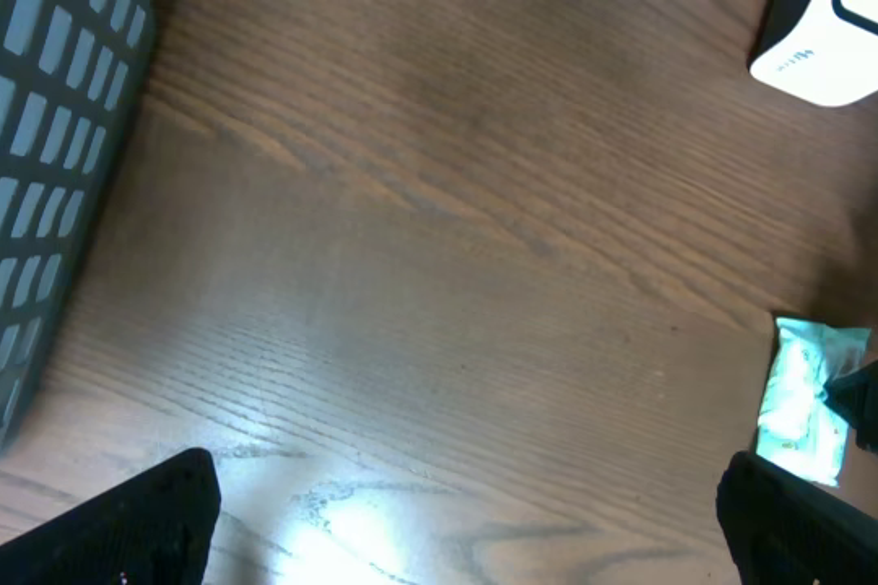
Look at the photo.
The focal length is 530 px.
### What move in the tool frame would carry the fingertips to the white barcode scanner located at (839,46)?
In the tool frame, the offset from the fingertips to the white barcode scanner located at (839,46) is 9.9 in right, 2.6 in up and 12.5 in forward.

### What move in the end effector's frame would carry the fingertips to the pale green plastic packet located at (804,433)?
Move 11.1 in right, 8.8 in down and 10.6 in forward.

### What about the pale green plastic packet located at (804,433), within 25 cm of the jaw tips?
No

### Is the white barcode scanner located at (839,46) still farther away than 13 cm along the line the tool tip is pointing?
Yes

